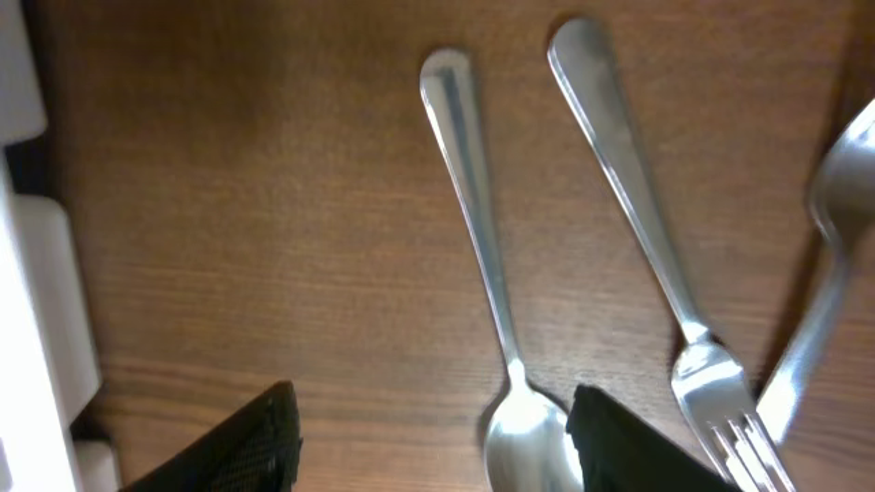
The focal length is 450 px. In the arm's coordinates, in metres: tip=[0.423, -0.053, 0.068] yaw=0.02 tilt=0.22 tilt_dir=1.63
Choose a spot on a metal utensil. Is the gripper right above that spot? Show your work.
Metal utensil: pixel (842, 185)
Spot straight below the gripper: (435, 295)
Gap right in the picture ≈ 0.142 m
Gap up in the picture ≈ 0.043 m
Picture right, in the arm's axes = (cos(yaw), sin(yaw)) = (cos(0.02), sin(0.02)) = (1.000, 0.020)
Picture up, in the arm's axes = (-sin(yaw), cos(yaw)) = (-0.020, 1.000)
Move = gap right * picture right + gap up * picture up = 0.142 * (1.000, 0.020) + 0.043 * (-0.020, 1.000) = (0.141, 0.046) m
Target = tip + move = (0.423, -0.053) + (0.141, 0.046) = (0.564, -0.007) m
Distance to move = sqrt(0.141^2 + 0.046^2) = 0.148 m
Lined up (within 0.02 m)? 0.148 >= 0.02, so no
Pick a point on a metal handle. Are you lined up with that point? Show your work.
Metal handle: pixel (581, 56)
Spot straight below the gripper: (435, 295)
Gap right in the picture ≈ 0.048 m
Gap up in the picture ≈ 0.085 m
Picture right, in the arm's axes = (cos(yaw), sin(yaw)) = (cos(0.02), sin(0.02)) = (1.000, 0.020)
Picture up, in the arm's axes = (-sin(yaw), cos(yaw)) = (-0.020, 1.000)
Move = gap right * picture right + gap up * picture up = 0.048 * (1.000, 0.020) + 0.085 * (-0.020, 1.000) = (0.046, 0.086) m
Target = tip + move = (0.423, -0.053) + (0.046, 0.086) = (0.469, 0.033) m
Distance to move = sqrt(0.046^2 + 0.086^2) = 0.098 m
Lined up (within 0.02 m)? 0.098 >= 0.02, so no
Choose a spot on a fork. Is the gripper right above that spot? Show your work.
Fork: pixel (708, 384)
Spot straight below the gripper: (435, 295)
Gap right in the picture ≈ 0.108 m
Gap up in the picture ≈ -0.035 m
Picture right, in the arm's axes = (cos(yaw), sin(yaw)) = (cos(0.02), sin(0.02)) = (1.000, 0.020)
Picture up, in the arm's axes = (-sin(yaw), cos(yaw)) = (-0.020, 1.000)
Move = gap right * picture right + gap up * picture up = 0.108 * (1.000, 0.020) + (-0.035) * (-0.020, 1.000) = (0.109, -0.033) m
Target = tip + move = (0.423, -0.053) + (0.109, -0.033) = (0.532, -0.086) m
Distance to move = sqrt(0.109^2 + (-0.033)^2) = 0.114 m
Lined up (within 0.02 m)? 0.114 >= 0.02, so no
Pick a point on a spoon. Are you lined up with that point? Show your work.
Spoon: pixel (529, 455)
Spot straight below the gripper: (435, 295)
Gap right in the picture ≈ 0.040 m
Gap up in the picture ≈ -0.070 m
Picture right, in the arm's axes = (cos(yaw), sin(yaw)) = (cos(0.02), sin(0.02)) = (1.000, 0.020)
Picture up, in the arm's axes = (-sin(yaw), cos(yaw)) = (-0.020, 1.000)
Move = gap right * picture right + gap up * picture up = 0.040 * (1.000, 0.020) + (-0.070) * (-0.020, 1.000) = (0.041, -0.069) m
Target = tip + move = (0.423, -0.053) + (0.041, -0.069) = (0.464, -0.122) m
Distance to move = sqrt(0.041^2 + (-0.069)^2) = 0.080 m
Lined up (within 0.02 m)? 0.080 >= 0.02, so no
